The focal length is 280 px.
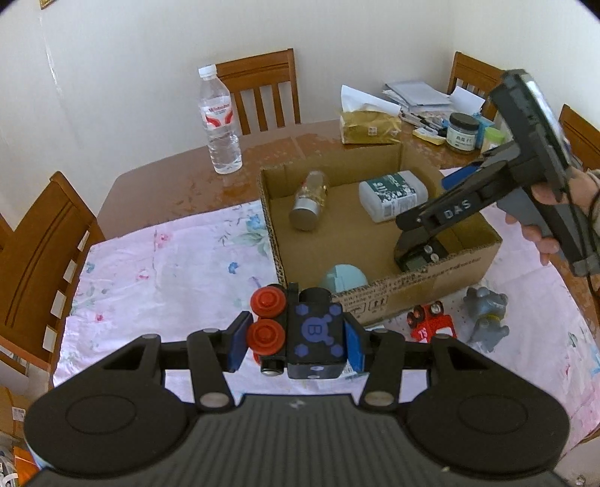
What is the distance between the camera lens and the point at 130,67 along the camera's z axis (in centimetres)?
86.5

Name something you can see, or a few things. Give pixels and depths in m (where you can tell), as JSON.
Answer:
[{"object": "gold tissue pack", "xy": [369, 126], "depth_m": 0.528}, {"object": "water bottle", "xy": [221, 120]}, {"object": "pink floral cloth", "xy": [169, 270], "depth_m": 0.372}, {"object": "black toy train engine", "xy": [313, 332], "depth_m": 0.130}, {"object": "red toy car", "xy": [431, 322], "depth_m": 0.232}, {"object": "cardboard box", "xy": [424, 289], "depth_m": 0.264}]

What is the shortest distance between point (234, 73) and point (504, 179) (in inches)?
46.04

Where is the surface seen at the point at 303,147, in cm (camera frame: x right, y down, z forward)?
(1.5, -22.4, 57.3)

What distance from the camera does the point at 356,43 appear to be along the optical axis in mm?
1032

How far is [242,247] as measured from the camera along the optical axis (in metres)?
0.390

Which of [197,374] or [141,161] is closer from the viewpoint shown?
[197,374]

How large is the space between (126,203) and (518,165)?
2.133ft

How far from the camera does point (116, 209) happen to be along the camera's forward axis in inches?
20.14

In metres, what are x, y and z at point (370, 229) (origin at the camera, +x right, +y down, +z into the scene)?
(0.099, -0.030, 0.367)

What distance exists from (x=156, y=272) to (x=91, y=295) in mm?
128

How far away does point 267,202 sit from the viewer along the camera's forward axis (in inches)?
14.32

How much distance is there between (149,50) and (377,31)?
1.047m

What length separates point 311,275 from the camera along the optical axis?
12.98 inches

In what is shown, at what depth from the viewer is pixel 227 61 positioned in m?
0.955

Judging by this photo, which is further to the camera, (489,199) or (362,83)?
(362,83)

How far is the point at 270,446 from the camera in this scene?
46 mm
